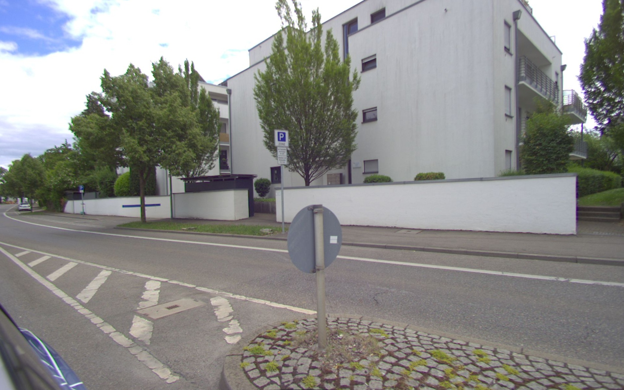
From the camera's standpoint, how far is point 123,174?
1221 inches

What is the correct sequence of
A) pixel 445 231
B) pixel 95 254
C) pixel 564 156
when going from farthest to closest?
pixel 564 156 → pixel 445 231 → pixel 95 254

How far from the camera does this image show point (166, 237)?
12.9 meters

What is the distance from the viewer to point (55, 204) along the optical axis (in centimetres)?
4559

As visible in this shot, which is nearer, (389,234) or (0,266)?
(0,266)

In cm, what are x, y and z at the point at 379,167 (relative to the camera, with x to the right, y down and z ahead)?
(396, -143, 1790)

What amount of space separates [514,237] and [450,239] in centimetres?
164

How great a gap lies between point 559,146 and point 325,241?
8206 mm

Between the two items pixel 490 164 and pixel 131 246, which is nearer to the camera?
pixel 131 246

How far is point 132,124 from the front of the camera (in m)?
16.1

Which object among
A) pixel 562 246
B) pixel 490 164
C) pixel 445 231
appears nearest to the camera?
pixel 562 246

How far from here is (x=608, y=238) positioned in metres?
7.74

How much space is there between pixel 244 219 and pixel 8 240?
10149 mm

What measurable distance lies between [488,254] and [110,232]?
1600cm

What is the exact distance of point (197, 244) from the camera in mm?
10300

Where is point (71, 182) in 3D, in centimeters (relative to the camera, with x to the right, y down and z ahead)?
(-3137, -142, 4317)

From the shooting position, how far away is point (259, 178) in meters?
21.3

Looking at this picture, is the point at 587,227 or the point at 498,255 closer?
the point at 498,255

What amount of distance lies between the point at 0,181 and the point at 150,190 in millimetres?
58790

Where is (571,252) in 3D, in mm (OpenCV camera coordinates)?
(5407, 1159, 6643)

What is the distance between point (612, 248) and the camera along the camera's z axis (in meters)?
6.71

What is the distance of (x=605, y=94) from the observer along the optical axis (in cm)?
988

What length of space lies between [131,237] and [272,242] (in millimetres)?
6972
